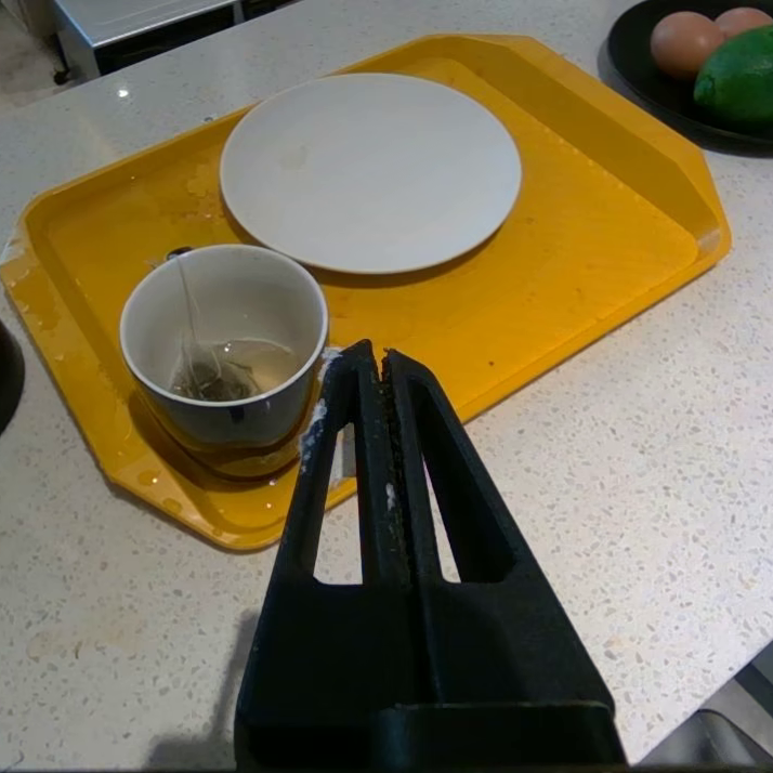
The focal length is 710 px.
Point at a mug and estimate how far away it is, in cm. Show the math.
Position in the image: (262, 304)
Endpoints: (191, 453), (244, 244)
Size in pixels = √((244 − 191)² + (453 − 244)²) = 216 px
Real size ≈ 9.9 cm
Distance = focal length × real size ÷ size in pixels = 710 × 9.9 ÷ 216 = 32.5 cm
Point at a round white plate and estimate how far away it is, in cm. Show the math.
Position in the image: (368, 158)
Endpoints: (220, 173), (521, 173)
Size in pixels = 521 − 220 = 301 px
Real size ≈ 20.2 cm
Distance = focal length × real size ÷ size in pixels = 710 × 20.2 ÷ 301 = 47.6 cm
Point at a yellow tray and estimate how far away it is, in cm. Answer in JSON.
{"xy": [613, 234], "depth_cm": 46.4}
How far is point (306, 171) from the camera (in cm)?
48.6
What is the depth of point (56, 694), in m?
0.312
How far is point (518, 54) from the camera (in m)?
0.535
